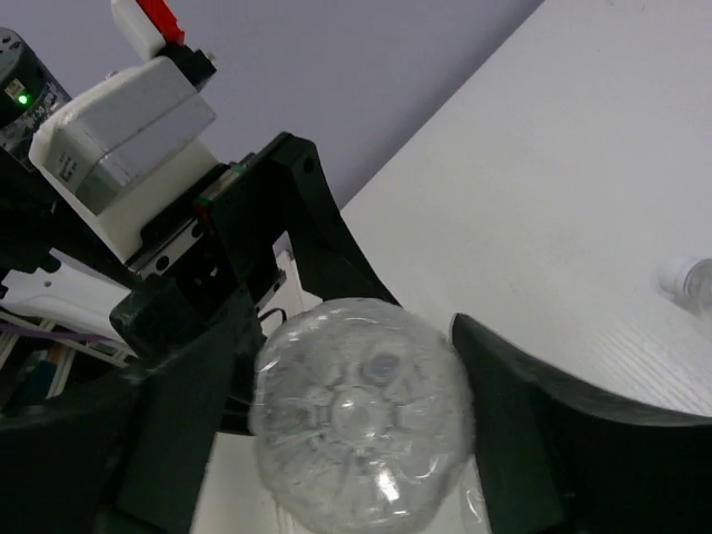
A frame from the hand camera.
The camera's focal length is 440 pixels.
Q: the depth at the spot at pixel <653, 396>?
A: 0.29 metres.
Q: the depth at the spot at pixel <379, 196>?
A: 0.66 metres.
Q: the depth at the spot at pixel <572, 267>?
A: 0.38 metres.
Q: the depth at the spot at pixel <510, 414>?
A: 0.08 metres.
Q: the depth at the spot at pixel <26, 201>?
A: 0.19 metres.
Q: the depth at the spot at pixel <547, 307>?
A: 0.37 metres.
